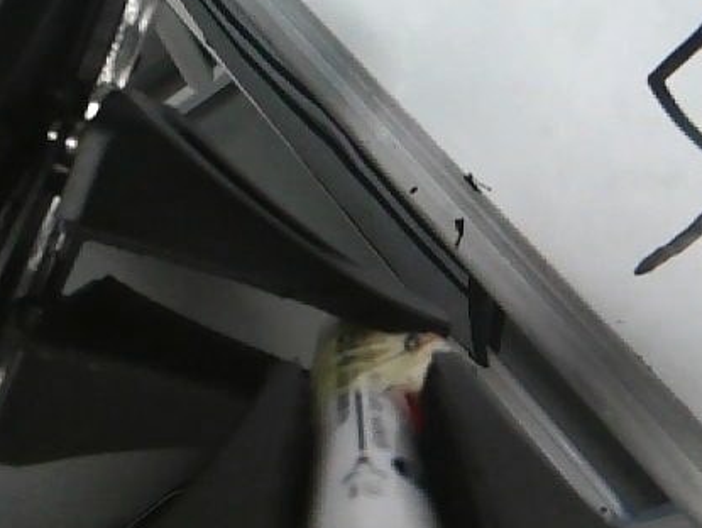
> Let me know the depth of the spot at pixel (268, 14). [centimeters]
28.1 centimeters.
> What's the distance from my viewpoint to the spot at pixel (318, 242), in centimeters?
14.7 centimeters.
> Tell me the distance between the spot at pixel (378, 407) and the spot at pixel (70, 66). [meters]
0.076 meters.
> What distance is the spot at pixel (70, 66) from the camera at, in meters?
0.136 meters.
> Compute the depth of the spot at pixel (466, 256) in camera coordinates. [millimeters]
244 millimeters.
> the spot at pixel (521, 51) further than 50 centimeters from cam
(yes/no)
No.
